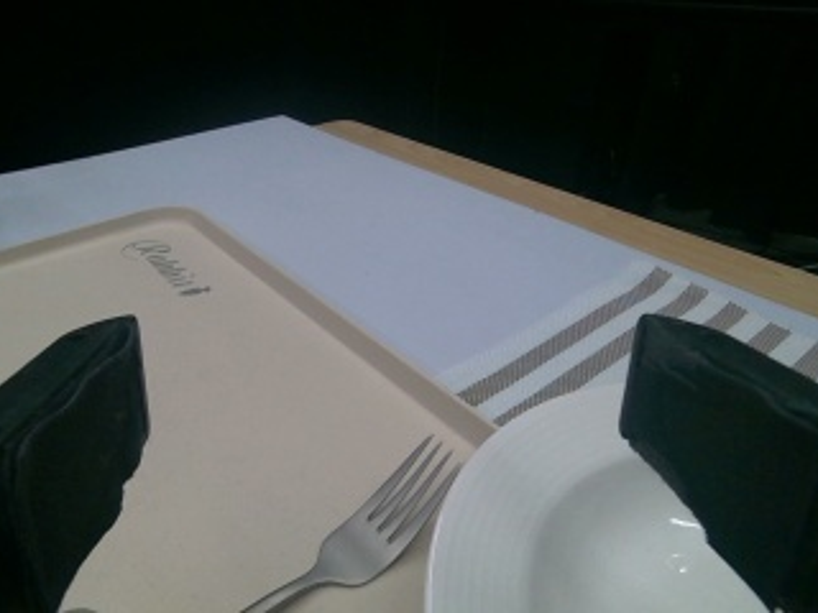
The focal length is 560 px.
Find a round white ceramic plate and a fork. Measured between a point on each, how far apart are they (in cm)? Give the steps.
Round white ceramic plate: pixel (571, 535), depth: about 18.5 cm
Fork: pixel (366, 542), depth: about 20.4 cm
Offset across the image: about 6.8 cm
Depth offset = 20.4 - 18.5 = 1.9 cm
Total distance = sqrt(offset across the image^2 + depth offset^2) = sqrt(6.8^2 + 1.9^2) = 7.1 cm
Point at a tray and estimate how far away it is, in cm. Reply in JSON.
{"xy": [295, 409], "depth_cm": 26.6}
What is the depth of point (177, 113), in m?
0.749
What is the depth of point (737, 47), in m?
1.185
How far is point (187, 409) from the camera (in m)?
0.268
